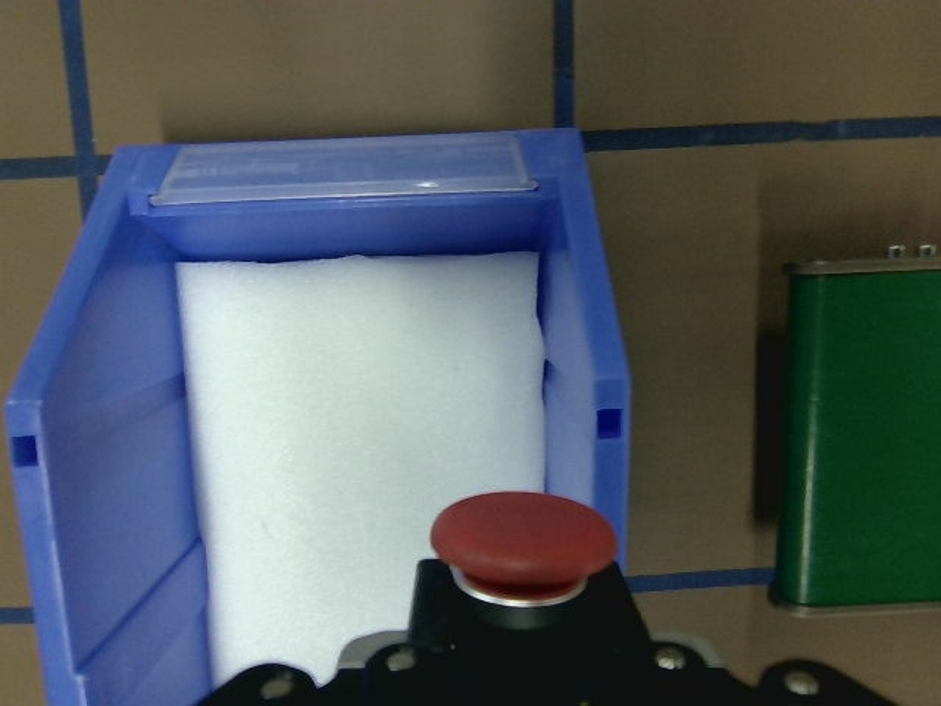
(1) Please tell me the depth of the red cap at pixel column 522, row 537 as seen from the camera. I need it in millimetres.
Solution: Roughly 148 millimetres from the viewpoint.
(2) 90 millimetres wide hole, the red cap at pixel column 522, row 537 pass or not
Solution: yes
